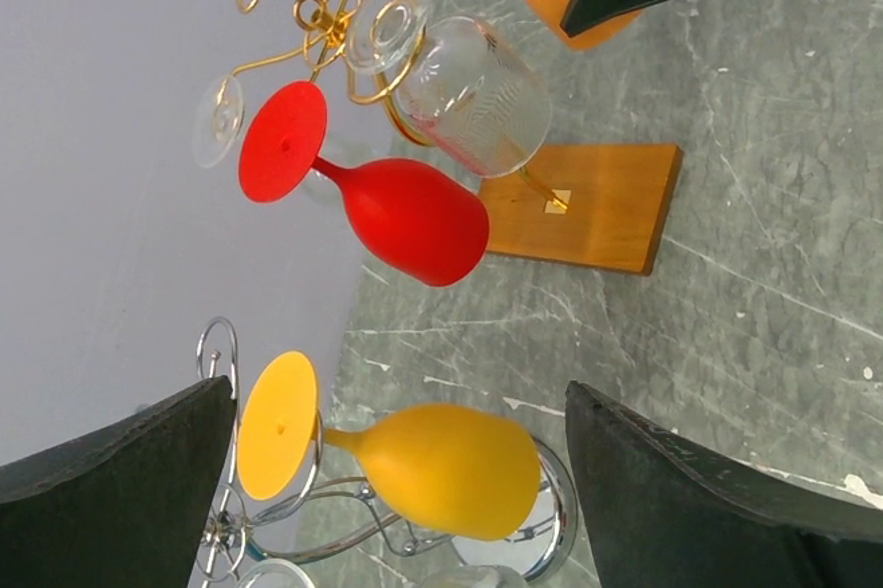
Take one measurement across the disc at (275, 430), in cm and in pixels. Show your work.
Real size ≈ 7.4 cm
Opposite edges: (249, 495), (305, 356)
Size in the image = √((305 - 249)² + (495 - 356)²) = 150 px
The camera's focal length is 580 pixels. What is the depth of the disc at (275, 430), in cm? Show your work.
Distance = focal length × real size / size in the image = 580 × 7.4 / 150 = 28.6 cm
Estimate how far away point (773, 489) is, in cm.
8.2
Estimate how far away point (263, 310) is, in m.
0.711
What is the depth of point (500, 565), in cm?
56.4
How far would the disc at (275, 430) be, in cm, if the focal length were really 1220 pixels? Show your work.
Distance = focal length × real size / size in the image = 1220 × 7.4 / 150 = 60.2 cm
